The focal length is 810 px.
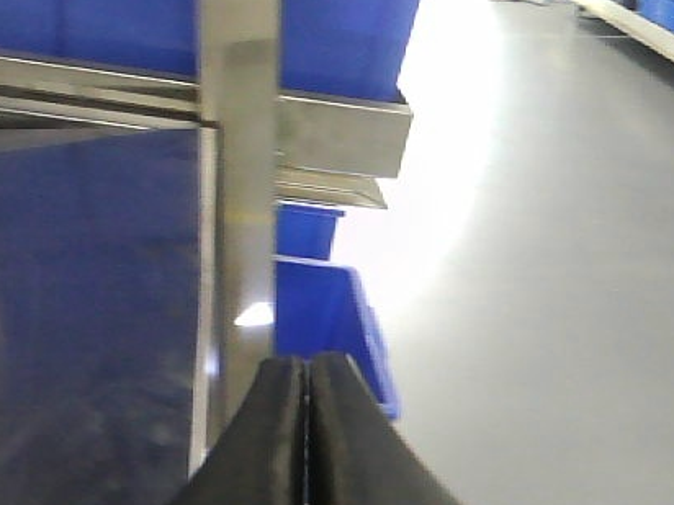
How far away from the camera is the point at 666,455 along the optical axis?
1.49 metres

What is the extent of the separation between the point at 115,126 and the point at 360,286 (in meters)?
0.66

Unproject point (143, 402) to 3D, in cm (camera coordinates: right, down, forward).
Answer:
(-8.4, 6.5, 35.2)

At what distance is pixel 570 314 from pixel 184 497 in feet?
6.17

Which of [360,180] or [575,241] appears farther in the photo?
[575,241]

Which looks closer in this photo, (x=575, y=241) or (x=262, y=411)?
(x=262, y=411)

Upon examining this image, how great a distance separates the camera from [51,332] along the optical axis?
0.39 metres

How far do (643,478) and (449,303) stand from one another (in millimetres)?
590

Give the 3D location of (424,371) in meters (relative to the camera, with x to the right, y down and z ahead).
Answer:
(0.177, 0.242, 1.666)

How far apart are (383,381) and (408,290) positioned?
861mm

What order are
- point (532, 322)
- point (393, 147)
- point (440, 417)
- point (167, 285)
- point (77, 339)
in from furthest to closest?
1. point (532, 322)
2. point (440, 417)
3. point (393, 147)
4. point (167, 285)
5. point (77, 339)

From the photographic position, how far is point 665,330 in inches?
72.06

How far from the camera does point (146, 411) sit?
34.8 cm

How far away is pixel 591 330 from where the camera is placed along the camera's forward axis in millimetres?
1819

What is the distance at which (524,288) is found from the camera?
6.450 feet

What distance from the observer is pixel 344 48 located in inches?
29.61

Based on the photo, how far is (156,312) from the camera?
41.5 centimetres

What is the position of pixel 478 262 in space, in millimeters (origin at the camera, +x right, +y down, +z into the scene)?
(357, 25, 2065)

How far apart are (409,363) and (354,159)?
988mm

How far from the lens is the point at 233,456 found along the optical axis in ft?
0.29

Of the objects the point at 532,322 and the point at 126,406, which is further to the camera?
the point at 532,322

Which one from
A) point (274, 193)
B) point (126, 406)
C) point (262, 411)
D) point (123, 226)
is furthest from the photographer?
point (274, 193)

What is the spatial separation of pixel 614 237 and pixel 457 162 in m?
0.60
